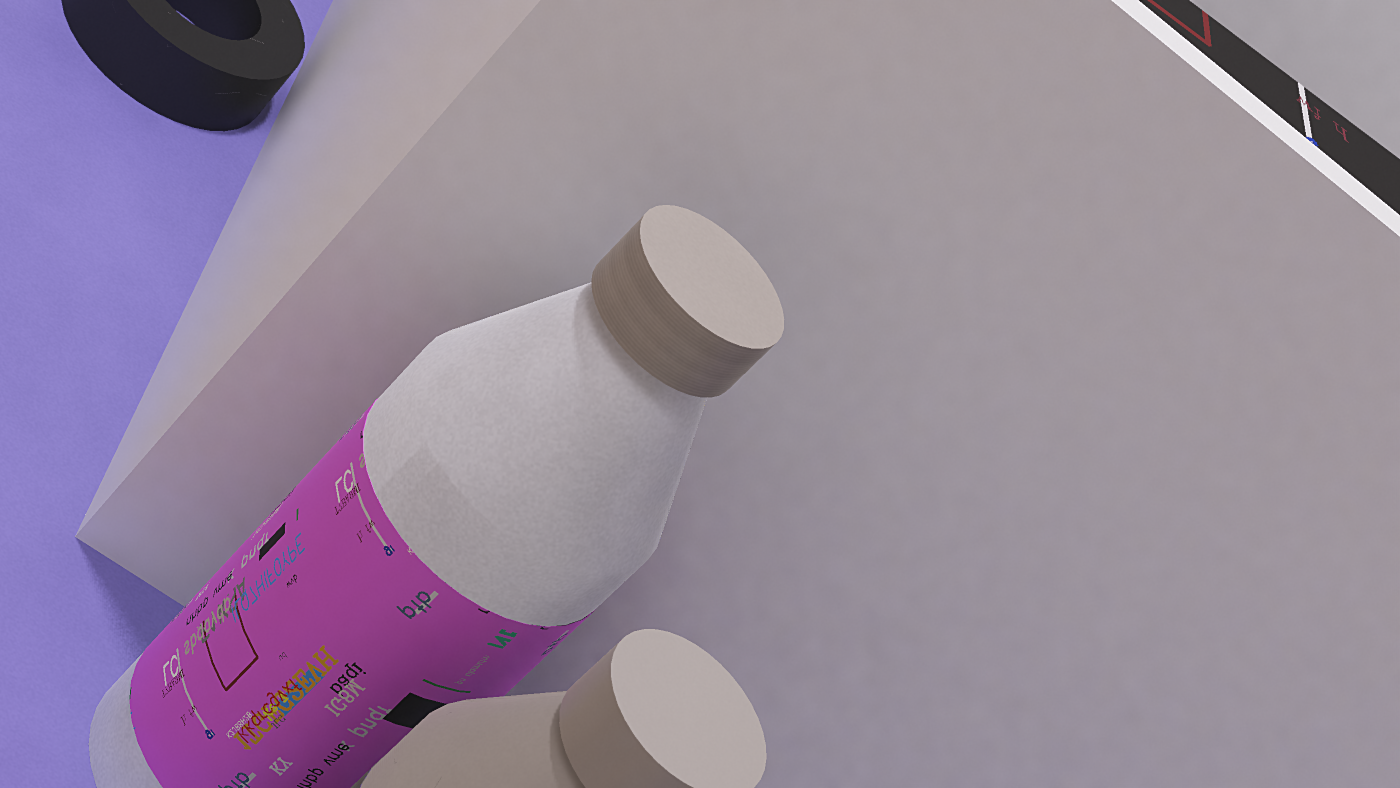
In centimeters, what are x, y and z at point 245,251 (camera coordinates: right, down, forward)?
(-9.7, -3.1, 56.4)

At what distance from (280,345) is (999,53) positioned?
0.146 m

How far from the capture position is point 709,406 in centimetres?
49.0

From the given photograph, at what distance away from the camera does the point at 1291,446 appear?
1.579 ft

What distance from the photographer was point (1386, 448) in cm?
47.9

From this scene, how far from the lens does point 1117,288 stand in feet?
1.528

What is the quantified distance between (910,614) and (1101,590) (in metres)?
0.037

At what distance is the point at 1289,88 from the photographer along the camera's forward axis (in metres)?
0.612

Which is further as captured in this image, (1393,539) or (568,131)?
(1393,539)

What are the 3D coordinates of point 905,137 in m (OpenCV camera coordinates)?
(0.035, -0.044, 0.453)

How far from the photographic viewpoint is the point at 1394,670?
0.509 m

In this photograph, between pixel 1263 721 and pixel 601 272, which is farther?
pixel 1263 721

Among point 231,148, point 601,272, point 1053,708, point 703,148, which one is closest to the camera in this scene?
point 601,272

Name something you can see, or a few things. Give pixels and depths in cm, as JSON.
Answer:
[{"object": "bottle", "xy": [449, 526], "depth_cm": 43.2}]

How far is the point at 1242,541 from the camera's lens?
495 mm

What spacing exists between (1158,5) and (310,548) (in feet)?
0.819

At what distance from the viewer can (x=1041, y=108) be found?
0.447 m

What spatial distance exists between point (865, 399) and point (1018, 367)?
29 millimetres
